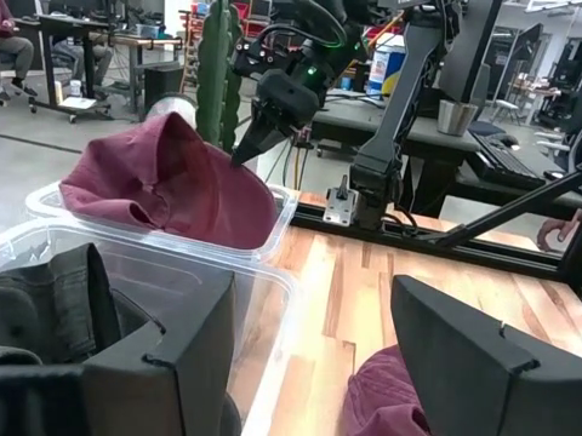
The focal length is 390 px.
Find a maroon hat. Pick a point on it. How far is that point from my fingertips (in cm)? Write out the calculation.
Where the fingertips would meet: pixel (320, 290), depth ≈ 11.0 cm
Maroon hat: pixel (152, 179), depth ≈ 41.3 cm
Forward = object depth - fingertip depth = 41.3 - 11.0 = 30.3 cm
Right of the fingertips ≈ -14.8 cm
Down from the fingertips ≈ -6.3 cm
Straight-line distance = √(forward² + right² + down²) = √(30.3² + (-14.8)² + (-6.3)²) = 34.3 cm
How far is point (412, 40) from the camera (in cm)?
65.3
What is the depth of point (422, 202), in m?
1.044
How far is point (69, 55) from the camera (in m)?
4.260
